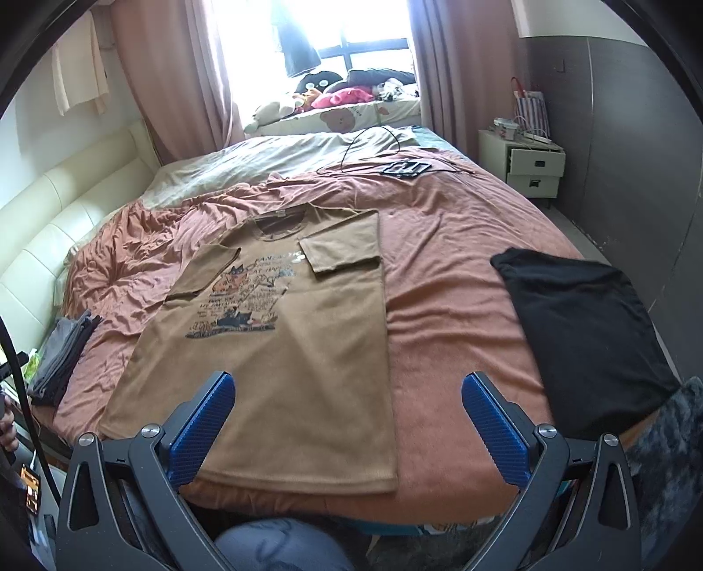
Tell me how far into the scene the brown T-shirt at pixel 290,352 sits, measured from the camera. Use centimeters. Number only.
39.8

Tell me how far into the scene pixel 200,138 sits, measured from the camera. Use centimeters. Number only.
137.5

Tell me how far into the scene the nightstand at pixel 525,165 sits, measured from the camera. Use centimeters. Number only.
120.5

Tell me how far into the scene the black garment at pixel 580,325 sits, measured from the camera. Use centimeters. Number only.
29.8

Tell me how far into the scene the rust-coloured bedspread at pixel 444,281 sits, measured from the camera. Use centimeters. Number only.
44.1

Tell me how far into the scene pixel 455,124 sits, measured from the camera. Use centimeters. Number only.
141.7

